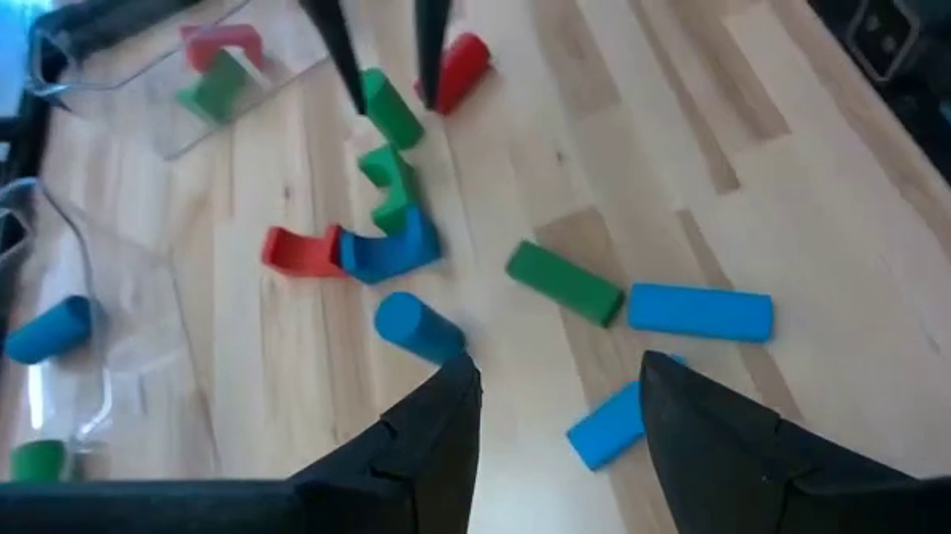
Were the photo reflected across its vertical midline, where would the blue bars end up, right or left?
=> Left
If this photo were rotated 90 degrees clockwise, would the blue bars end up nearer the bottom or top?
=> Bottom
